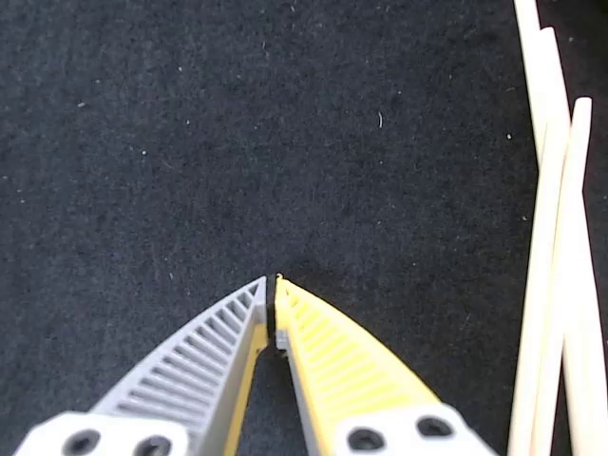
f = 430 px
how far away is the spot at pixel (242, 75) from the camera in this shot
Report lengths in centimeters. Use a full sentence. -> The spot at pixel (242, 75) lies at roughly 14.2cm from the camera.
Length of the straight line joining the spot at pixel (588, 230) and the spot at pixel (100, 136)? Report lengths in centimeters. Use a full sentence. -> The segment joining the spot at pixel (588, 230) and the spot at pixel (100, 136) has a length of 15.9cm.
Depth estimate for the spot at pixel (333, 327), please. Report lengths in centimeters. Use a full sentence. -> Seen from the camera, the spot at pixel (333, 327) lies at a depth of 10.6cm.
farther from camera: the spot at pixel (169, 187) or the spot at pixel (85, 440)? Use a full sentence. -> Of the pair the spot at pixel (169, 187) and the spot at pixel (85, 440), the one farther out is the spot at pixel (169, 187).
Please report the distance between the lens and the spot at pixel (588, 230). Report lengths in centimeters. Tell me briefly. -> The spot at pixel (588, 230) is at a depth of 13.7cm.
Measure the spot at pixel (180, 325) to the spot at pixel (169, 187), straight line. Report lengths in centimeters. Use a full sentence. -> The spot at pixel (180, 325) and the spot at pixel (169, 187) are 4.3cm apart.
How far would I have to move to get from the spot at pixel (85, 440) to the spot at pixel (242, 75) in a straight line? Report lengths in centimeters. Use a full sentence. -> The distance of the spot at pixel (85, 440) from the spot at pixel (242, 75) is about 11.2cm.
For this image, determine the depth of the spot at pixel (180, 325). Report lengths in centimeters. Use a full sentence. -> The distance from the camera to the spot at pixel (180, 325) is 13.2cm.
